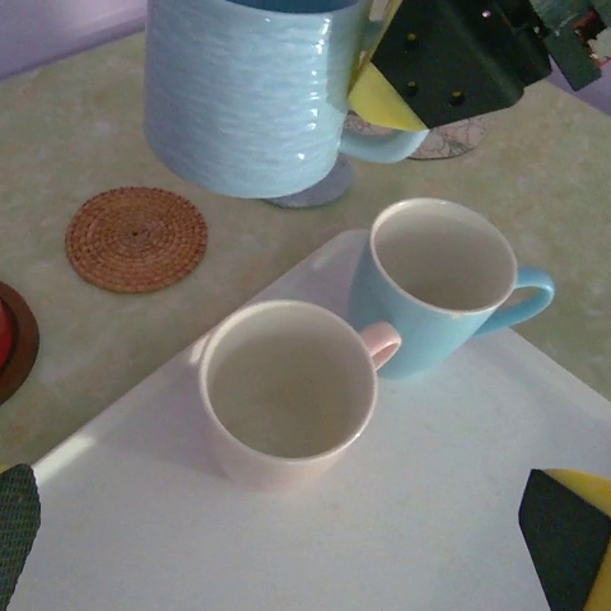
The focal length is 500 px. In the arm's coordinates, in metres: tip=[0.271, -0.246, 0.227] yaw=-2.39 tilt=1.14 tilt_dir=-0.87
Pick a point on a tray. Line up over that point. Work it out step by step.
Tray: at (373, 535)
Going straight down, the gripper lands at: (237, 589)
Offset right in the picture ≈ 0.077 m
Offset up in the picture ≈ 0.029 m
Picture right, in the arm's axes = (cos(yaw), sin(yaw)) = (cos(-2.39), sin(-2.39)) = (-0.731, -0.683)
Picture up, in the arm's axes = (-sin(yaw), cos(yaw)) = (0.683, -0.731)
Move = offset right × picture right + offset up × picture up = 0.077 × (-0.731, -0.683) + 0.029 × (0.683, -0.731) = (-0.036, -0.074) m
Goal = tip + move = (0.271, -0.246) + (-0.036, -0.074) = (0.235, -0.320) m
Length of the move = √((-0.036)² + (-0.074)²) = 0.082 m
Already lined up (within 0.02 m)? 0.082 ≥ 0.02, so no
